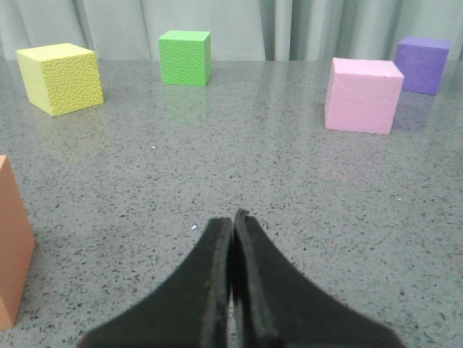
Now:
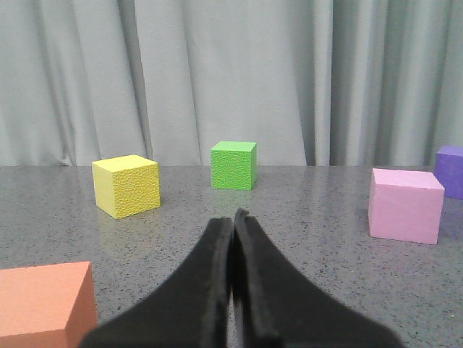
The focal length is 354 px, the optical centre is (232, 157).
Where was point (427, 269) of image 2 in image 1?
[378, 157]
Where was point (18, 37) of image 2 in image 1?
out of view
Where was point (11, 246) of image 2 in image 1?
out of view
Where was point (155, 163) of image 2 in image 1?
[93, 52]
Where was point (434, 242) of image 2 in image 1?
[387, 132]
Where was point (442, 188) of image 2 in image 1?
[401, 76]
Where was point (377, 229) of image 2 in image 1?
[333, 121]
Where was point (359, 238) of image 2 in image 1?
[314, 130]
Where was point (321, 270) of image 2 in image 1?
[274, 162]
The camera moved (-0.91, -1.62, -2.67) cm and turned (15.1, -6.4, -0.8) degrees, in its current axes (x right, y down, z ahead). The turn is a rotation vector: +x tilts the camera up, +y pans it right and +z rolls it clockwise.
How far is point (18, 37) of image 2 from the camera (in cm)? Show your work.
Match in image 1: out of view, so can't triangulate
Depth ≈ 61.4 cm
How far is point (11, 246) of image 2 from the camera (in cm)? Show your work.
Match in image 1: out of view, so can't triangulate
Depth ≈ 36.8 cm
